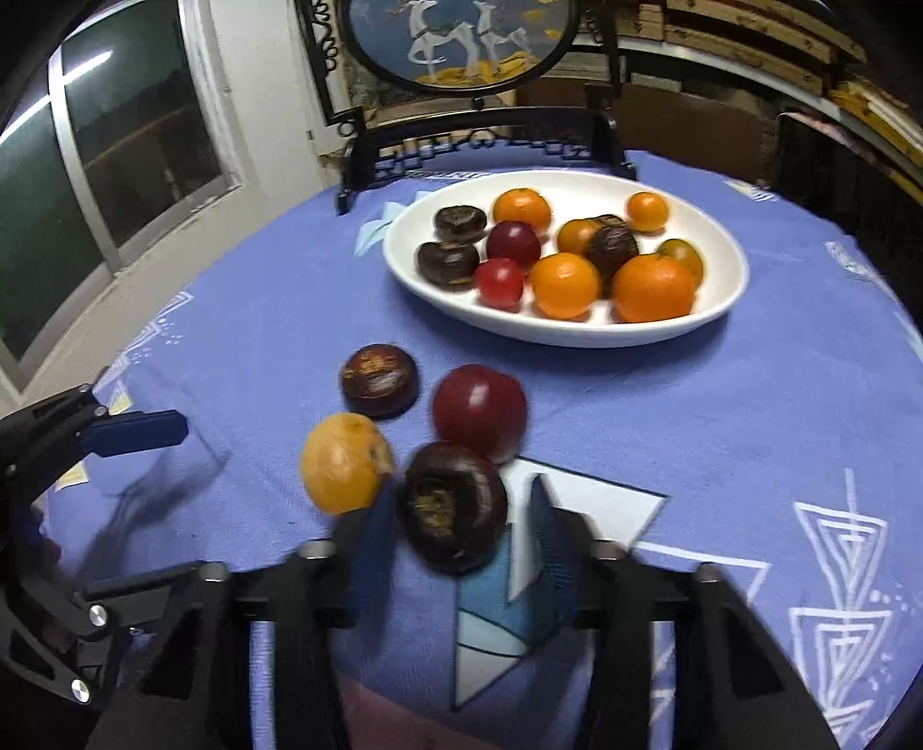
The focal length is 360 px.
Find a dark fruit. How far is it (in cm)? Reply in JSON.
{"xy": [453, 503], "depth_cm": 11.0}
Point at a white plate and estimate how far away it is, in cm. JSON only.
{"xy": [575, 194], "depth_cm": 29.1}
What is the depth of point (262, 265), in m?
0.325
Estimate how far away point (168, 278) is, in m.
0.832
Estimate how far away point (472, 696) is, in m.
0.088
